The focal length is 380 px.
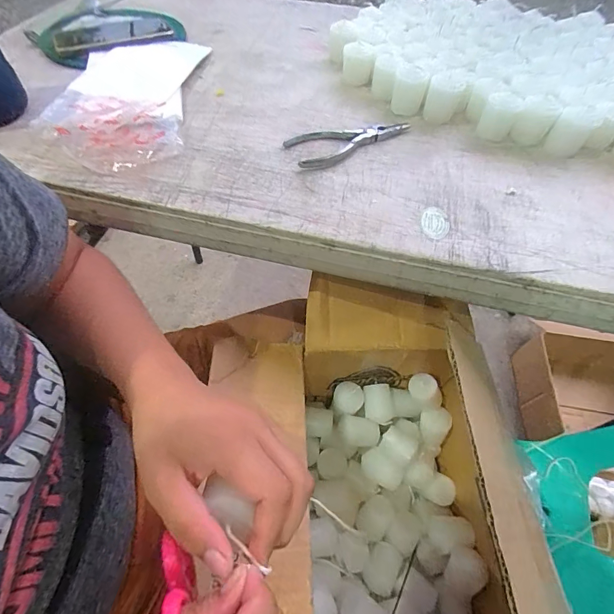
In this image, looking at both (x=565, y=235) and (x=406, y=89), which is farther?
(x=406, y=89)

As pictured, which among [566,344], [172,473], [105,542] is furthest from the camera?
[566,344]

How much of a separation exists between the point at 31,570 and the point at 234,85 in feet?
1.681

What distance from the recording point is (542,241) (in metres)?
0.355

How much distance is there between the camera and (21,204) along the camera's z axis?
0.230 meters

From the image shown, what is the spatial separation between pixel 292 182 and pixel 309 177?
0.019 meters

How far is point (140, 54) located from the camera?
55.6cm

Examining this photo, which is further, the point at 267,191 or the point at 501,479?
the point at 267,191

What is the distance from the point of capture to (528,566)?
29.1 cm

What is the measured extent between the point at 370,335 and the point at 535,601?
24.3 cm

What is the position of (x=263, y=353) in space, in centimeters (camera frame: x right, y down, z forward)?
(-4.7, 5.0, 41.0)

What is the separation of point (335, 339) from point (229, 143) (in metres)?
0.244

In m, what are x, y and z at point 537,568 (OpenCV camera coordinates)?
(0.175, 0.197, 0.301)

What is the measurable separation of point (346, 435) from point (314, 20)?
638mm

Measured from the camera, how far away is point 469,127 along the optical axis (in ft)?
1.500

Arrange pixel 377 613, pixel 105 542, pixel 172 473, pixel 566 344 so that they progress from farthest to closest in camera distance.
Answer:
pixel 566 344 → pixel 377 613 → pixel 105 542 → pixel 172 473

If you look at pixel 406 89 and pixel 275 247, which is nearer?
pixel 275 247

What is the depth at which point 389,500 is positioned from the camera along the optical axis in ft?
1.592

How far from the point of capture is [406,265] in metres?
0.341

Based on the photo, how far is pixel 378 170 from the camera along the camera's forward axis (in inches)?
15.44

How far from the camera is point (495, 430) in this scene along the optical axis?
346 mm

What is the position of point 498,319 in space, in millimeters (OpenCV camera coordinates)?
(583, 34, 1169)

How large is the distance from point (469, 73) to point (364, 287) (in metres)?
0.292
